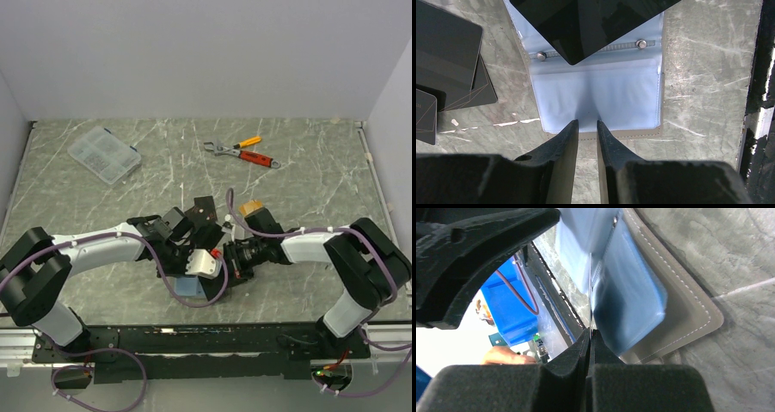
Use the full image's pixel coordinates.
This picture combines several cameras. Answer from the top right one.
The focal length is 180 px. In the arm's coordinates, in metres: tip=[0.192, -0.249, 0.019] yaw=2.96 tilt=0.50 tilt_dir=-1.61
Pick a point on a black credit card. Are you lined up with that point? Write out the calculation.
Black credit card: pixel (594, 22)
Spot straight below the gripper: (588, 122)
Offset right in the image ≈ 0.007 m
Offset up in the image ≈ 0.076 m
Image right, in the arm's axes = (cos(yaw), sin(yaw)) = (cos(2.96), sin(2.96)) = (-0.984, 0.181)
Image up, in the arm's axes = (-sin(yaw), cos(yaw)) = (-0.181, -0.984)
Move = offset right × image right + offset up × image up = 0.007 × (-0.984, 0.181) + 0.076 × (-0.181, -0.984) = (-0.021, -0.074) m
Goal = tip + move = (0.192, -0.249) + (-0.021, -0.074) = (0.171, -0.323) m
Length of the move = √((-0.021)² + (-0.074)²) = 0.077 m
Lined up (within 0.02 m)? 0.077 ≥ 0.02, so no
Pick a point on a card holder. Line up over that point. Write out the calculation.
Card holder: pixel (636, 133)
Spot straight below the gripper: (588, 122)
Offset right in the image ≈ 0.042 m
Offset up in the image ≈ -0.014 m
Image right, in the arm's axes = (cos(yaw), sin(yaw)) = (cos(2.96), sin(2.96)) = (-0.984, 0.181)
Image up, in the arm's axes = (-sin(yaw), cos(yaw)) = (-0.181, -0.984)
Move = offset right × image right + offset up × image up = 0.042 × (-0.984, 0.181) + (-0.014) × (-0.181, -0.984) = (-0.039, 0.021) m
Goal = tip + move = (0.192, -0.249) + (-0.039, 0.021) = (0.153, -0.228) m
Length of the move = √((-0.039)² + 0.021²) = 0.044 m
Lined up before moving (within 0.02 m)? 0.044 ≥ 0.02, so no
